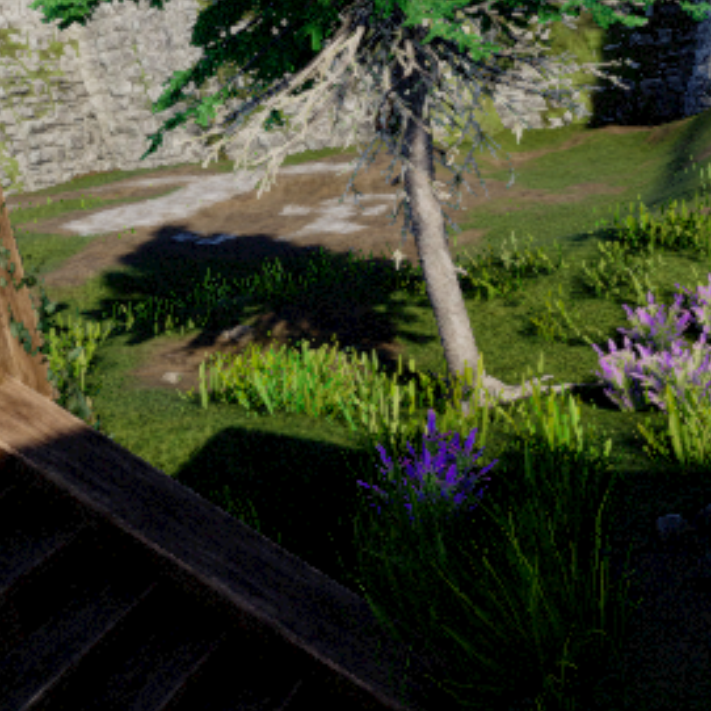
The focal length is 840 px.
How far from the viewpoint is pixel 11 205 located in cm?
2679

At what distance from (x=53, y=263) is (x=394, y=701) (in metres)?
17.2

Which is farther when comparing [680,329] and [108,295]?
[108,295]

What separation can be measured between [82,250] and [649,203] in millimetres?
12608

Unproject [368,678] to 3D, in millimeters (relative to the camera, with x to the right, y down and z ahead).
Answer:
(76, 1242, 3734)

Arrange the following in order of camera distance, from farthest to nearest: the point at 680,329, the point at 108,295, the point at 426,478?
1. the point at 108,295
2. the point at 680,329
3. the point at 426,478

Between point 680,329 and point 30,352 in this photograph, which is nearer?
point 30,352

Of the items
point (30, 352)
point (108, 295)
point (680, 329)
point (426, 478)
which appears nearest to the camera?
point (426, 478)

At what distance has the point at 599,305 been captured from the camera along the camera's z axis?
9.32 m

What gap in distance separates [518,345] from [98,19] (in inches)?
1145

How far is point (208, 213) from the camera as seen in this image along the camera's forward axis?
2184cm

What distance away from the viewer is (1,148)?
29972 millimetres

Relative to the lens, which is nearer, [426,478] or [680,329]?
[426,478]

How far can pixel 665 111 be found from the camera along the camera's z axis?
2381cm

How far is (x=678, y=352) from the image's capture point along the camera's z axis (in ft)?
21.3

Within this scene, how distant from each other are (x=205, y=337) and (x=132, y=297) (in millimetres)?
6115

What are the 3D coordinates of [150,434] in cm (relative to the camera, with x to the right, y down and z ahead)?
(-155, 53, 695)

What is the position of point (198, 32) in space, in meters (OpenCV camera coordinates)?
(-1.60, -3.28, 8.19)

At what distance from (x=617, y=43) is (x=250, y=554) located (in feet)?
77.5

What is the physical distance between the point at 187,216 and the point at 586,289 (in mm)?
14173

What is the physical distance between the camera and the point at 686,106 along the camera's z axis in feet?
70.4

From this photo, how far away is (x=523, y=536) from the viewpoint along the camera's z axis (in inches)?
173

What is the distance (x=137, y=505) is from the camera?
4.14m
